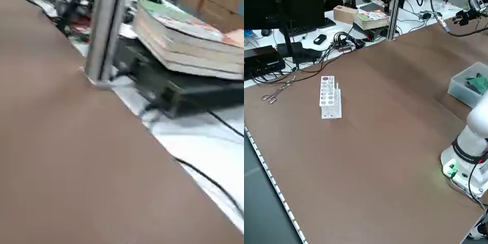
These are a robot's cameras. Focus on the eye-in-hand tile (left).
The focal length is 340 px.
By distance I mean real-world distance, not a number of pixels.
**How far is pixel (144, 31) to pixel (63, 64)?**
18.6 cm

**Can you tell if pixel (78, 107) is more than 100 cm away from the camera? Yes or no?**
No

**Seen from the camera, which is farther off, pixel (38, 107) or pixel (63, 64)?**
Probably pixel (63, 64).

